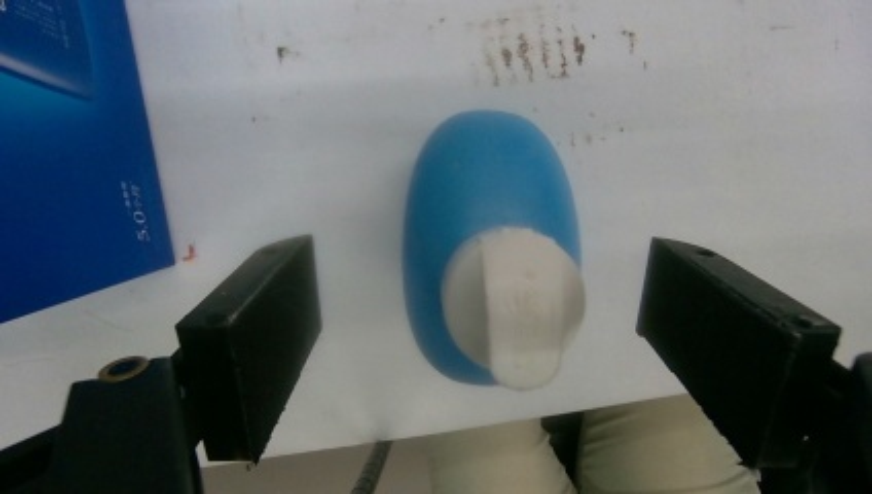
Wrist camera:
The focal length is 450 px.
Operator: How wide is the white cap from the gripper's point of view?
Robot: 3.0 centimetres
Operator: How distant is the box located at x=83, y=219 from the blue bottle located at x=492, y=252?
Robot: 20.8 centimetres
